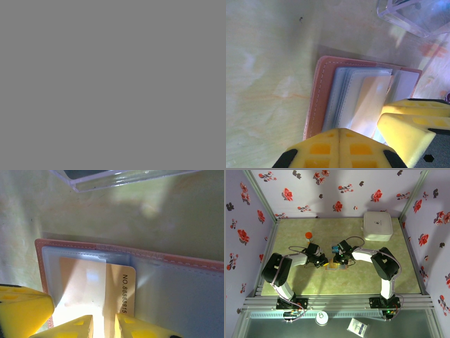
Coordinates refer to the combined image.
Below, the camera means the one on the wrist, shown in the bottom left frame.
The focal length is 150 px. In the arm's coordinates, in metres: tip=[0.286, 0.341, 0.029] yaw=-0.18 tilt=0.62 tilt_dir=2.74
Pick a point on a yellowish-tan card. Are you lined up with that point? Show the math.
Yellowish-tan card: pixel (120, 282)
Where the gripper would land if lowered vertically: (111, 314)
Error right in the image ≈ 0.007 m
Error up in the image ≈ 0.025 m
Image right, in the arm's axes = (cos(yaw), sin(yaw)) = (cos(-0.18), sin(-0.18)) = (0.984, -0.179)
Image up, in the arm's axes = (-sin(yaw), cos(yaw)) = (0.179, 0.984)
Move = error right · image right + error up · image up = 0.007 · (0.984, -0.179) + 0.025 · (0.179, 0.984) = (0.011, 0.023) m
Target = tip + move = (0.286, 0.341) + (0.011, 0.023) = (0.297, 0.364) m
Length of the move = √(0.011² + 0.023²) = 0.025 m
Lined up (within 0.02 m)? 0.025 ≥ 0.02, so no
